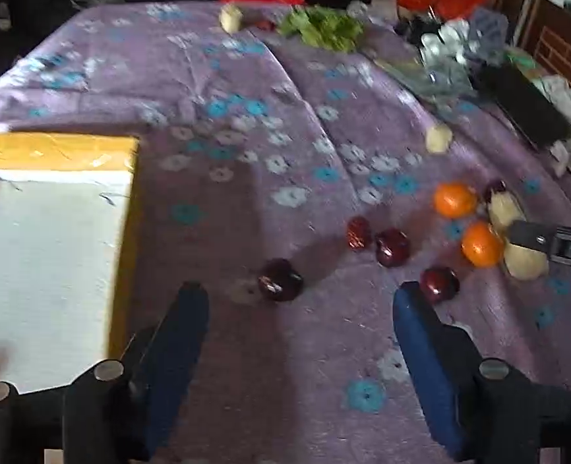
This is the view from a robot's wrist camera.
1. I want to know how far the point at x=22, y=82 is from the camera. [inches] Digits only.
15.6
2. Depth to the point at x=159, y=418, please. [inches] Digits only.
3.0
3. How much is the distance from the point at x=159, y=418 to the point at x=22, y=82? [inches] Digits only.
19.2
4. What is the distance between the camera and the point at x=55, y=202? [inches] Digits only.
11.1
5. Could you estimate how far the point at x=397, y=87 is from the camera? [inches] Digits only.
17.7
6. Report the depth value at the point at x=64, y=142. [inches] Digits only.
11.0
